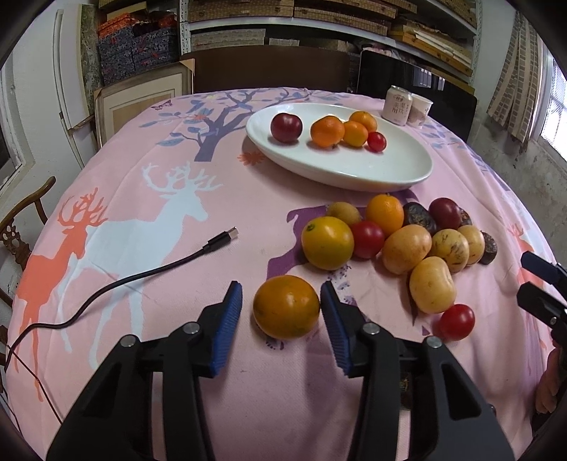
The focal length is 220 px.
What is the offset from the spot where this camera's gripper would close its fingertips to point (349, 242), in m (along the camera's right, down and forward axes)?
(0.047, -0.029, 0.013)

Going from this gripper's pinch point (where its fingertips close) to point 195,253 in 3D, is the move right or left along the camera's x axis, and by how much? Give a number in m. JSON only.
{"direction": "left", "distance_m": 0.064}

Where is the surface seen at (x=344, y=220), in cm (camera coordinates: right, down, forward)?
(5.1, -1.0, 16.8)

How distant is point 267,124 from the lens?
0.287 metres

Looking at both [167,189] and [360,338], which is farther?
[167,189]

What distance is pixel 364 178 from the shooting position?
0.572 feet

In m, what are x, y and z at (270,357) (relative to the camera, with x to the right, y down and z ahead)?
(-0.006, 0.074, 0.115)

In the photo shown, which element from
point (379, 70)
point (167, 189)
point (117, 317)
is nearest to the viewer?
point (117, 317)

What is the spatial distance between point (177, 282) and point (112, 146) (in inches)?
12.59

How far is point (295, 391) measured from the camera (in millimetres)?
101

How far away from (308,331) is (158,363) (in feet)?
0.257

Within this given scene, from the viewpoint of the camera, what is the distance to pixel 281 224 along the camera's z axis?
187 mm

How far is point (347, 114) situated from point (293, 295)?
1.178 feet

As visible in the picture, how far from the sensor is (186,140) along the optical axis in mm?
288

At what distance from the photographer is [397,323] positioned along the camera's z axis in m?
0.130

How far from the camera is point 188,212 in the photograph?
18.8 centimetres

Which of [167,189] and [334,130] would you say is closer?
[167,189]

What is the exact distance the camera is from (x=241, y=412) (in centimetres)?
9.1

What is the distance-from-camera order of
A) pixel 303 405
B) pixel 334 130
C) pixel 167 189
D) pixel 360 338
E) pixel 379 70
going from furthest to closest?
pixel 379 70 > pixel 334 130 > pixel 167 189 > pixel 303 405 > pixel 360 338

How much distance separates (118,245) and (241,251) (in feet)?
0.372

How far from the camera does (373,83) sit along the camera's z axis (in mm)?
2174

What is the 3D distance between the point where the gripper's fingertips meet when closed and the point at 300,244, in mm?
53

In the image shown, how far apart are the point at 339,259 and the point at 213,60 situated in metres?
1.181

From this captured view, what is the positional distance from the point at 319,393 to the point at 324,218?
113mm

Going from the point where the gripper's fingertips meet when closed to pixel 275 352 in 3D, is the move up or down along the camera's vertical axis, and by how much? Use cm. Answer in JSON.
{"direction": "down", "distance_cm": 3.7}

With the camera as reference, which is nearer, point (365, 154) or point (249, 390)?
point (249, 390)

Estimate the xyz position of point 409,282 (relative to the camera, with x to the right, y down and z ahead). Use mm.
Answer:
(105, 39, 152)
